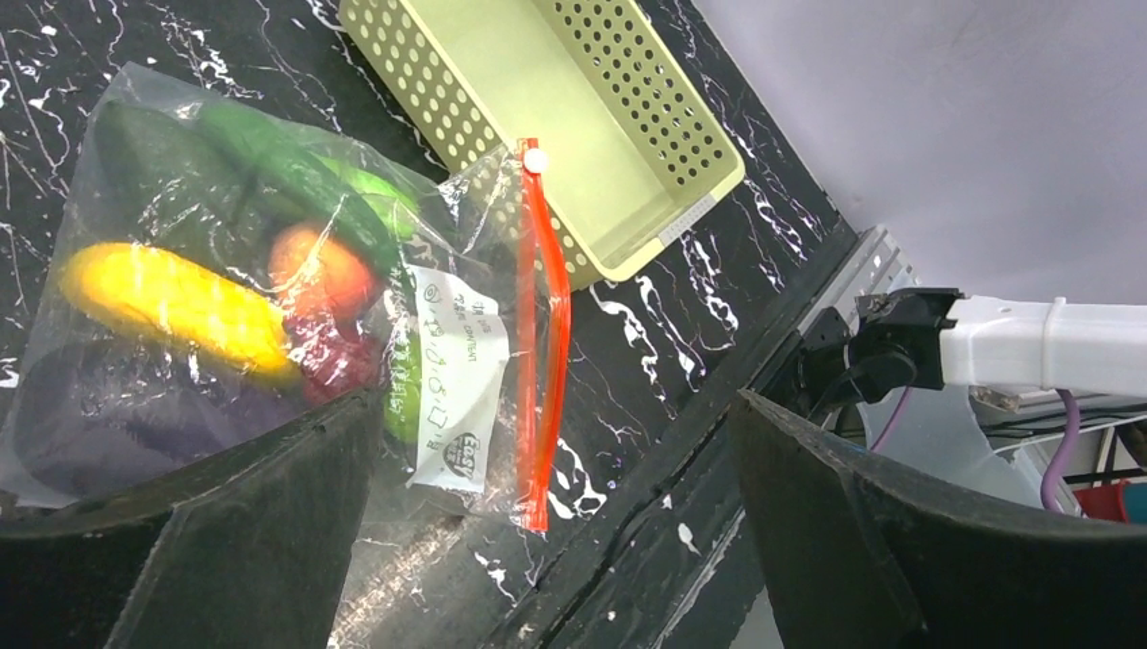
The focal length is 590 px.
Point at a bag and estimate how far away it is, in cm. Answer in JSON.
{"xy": [276, 276], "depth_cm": 30.1}
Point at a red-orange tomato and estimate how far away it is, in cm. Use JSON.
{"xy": [323, 283], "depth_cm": 30.8}
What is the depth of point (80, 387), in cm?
24.7
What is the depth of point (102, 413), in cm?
24.5
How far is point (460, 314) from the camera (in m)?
0.313
